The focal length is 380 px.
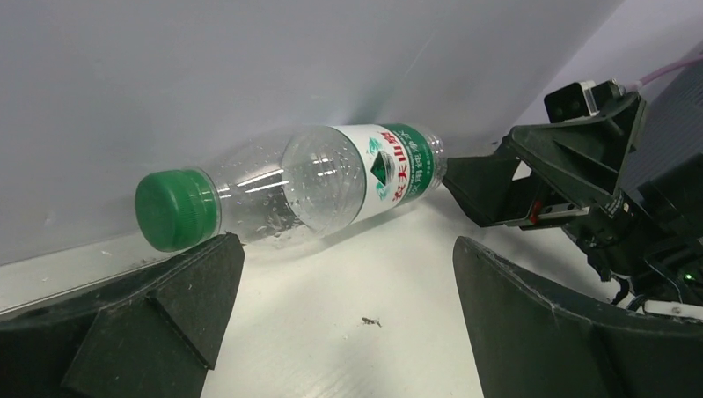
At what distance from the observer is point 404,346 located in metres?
0.202

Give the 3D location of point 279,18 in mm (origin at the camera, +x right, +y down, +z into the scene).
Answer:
(-31, -77, 163)

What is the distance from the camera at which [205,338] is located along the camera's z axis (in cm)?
11.6

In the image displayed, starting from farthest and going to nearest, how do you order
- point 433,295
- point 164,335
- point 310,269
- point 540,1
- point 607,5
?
1. point 607,5
2. point 540,1
3. point 433,295
4. point 310,269
5. point 164,335

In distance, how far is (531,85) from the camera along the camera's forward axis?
0.579m

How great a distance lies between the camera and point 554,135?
10.12 inches

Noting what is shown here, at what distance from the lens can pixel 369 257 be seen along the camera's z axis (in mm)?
242

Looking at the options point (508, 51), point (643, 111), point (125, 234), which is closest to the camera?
point (125, 234)

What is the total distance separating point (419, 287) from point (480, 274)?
137 millimetres

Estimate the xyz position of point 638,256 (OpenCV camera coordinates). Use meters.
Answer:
(0.244, 0.049, 0.317)

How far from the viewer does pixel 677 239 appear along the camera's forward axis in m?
0.301

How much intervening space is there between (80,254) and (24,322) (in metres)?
0.107

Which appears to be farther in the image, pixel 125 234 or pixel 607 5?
pixel 607 5

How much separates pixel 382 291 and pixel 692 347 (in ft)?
0.615

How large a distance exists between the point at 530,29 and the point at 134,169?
1.300ft

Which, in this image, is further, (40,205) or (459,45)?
(459,45)

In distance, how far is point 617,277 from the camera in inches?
13.47

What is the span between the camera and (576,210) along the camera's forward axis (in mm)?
286

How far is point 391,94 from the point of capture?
287mm

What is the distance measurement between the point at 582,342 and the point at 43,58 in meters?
0.154

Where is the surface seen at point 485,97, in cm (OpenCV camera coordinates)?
(16.1, -12.2, 45.5)

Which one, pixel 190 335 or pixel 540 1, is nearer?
pixel 190 335

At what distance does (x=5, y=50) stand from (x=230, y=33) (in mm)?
70
